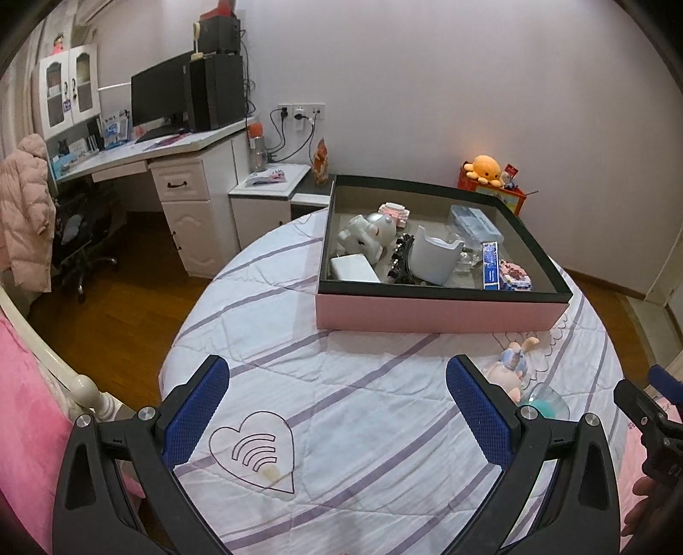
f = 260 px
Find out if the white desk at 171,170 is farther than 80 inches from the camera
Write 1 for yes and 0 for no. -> 0
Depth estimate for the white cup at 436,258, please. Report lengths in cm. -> 25.8
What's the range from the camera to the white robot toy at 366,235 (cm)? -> 27.3
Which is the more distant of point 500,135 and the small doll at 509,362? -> point 500,135
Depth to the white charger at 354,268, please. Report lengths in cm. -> 26.3
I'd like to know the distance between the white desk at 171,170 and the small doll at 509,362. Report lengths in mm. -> 1180
